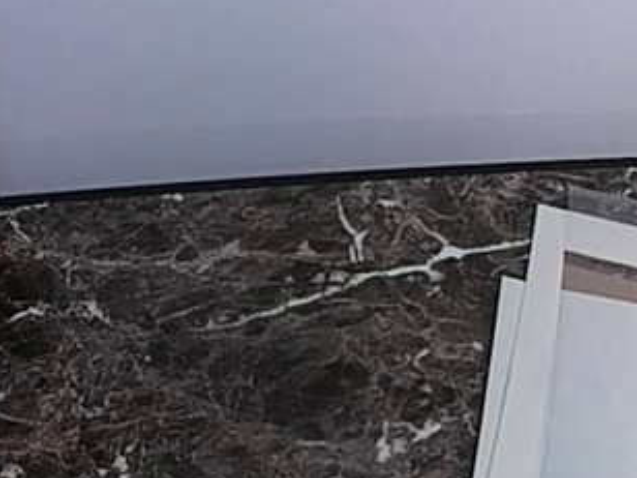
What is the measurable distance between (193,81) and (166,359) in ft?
0.687

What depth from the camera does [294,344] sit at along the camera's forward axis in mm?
450

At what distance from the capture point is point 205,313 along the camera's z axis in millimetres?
468

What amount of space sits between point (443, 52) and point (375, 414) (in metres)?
0.276

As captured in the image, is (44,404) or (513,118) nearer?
(44,404)

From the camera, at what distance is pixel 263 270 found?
49.7cm

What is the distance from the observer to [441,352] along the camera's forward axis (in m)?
0.443

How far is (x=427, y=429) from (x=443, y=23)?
292mm

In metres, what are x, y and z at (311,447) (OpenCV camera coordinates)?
(-0.005, 0.120, 0.396)

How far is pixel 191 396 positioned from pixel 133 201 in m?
0.192

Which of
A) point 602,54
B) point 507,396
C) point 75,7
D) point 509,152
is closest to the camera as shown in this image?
point 507,396

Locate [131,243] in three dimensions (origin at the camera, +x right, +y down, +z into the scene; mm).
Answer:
(-139, 3, 517)

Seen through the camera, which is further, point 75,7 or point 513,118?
point 513,118

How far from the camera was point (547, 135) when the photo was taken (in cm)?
58.3

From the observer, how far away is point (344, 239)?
0.517 m

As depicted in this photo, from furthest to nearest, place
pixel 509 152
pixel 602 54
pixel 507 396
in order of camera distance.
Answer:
1. pixel 509 152
2. pixel 602 54
3. pixel 507 396

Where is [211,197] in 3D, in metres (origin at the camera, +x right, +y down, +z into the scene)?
(-0.083, -0.032, 0.552)

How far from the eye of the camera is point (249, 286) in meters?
0.485

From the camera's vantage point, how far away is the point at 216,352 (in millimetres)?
446

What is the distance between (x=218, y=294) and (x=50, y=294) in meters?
0.122

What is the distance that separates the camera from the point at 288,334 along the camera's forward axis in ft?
1.492

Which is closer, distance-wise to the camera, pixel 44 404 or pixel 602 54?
pixel 44 404

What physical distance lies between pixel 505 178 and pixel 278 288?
0.214 meters
